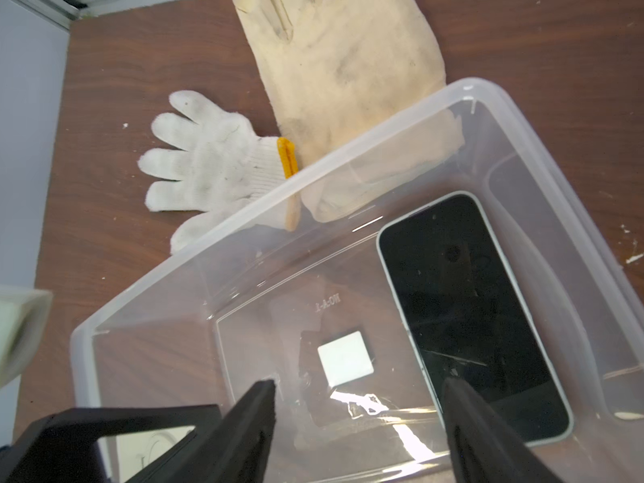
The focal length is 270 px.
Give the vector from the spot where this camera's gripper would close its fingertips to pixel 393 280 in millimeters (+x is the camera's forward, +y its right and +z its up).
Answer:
(94, 44, 25)

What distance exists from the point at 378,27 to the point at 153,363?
357 millimetres

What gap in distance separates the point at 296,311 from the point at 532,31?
251 millimetres

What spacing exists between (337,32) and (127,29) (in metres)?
0.317

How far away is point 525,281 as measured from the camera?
163 mm

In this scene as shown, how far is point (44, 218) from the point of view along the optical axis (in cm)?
41.2

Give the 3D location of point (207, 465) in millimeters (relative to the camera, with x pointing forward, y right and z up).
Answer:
(58, -24, -44)

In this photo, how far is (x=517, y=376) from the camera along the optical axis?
15.9 centimetres

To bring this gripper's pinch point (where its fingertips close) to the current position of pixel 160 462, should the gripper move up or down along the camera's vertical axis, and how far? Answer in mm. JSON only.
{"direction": "down", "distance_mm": 46}

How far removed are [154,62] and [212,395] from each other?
1.164 ft

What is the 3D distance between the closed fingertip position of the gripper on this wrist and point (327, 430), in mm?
143

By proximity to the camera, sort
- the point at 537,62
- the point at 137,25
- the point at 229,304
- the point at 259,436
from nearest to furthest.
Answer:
1. the point at 259,436
2. the point at 537,62
3. the point at 229,304
4. the point at 137,25

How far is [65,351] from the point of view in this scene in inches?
14.24

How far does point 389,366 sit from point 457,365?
4.6cm

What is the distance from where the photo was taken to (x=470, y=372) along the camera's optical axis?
0.553ft

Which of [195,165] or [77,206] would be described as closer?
[195,165]

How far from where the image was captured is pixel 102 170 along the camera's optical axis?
1.184 ft

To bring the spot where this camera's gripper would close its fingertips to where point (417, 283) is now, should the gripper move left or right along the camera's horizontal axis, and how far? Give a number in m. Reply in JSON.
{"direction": "right", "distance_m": 0.060}

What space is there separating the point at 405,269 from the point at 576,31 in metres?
0.177

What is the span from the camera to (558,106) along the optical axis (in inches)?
6.39

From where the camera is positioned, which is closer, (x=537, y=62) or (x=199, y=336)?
(x=537, y=62)

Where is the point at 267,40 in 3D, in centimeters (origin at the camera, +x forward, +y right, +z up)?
(25.1, -4.8, 17.1)

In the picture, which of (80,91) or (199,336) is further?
(80,91)

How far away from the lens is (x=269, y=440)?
81mm

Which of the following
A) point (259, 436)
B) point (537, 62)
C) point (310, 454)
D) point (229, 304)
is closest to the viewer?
point (259, 436)

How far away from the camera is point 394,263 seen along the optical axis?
18.9 centimetres

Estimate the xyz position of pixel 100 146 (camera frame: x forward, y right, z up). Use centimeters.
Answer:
(36.8, -28.3, 11.4)
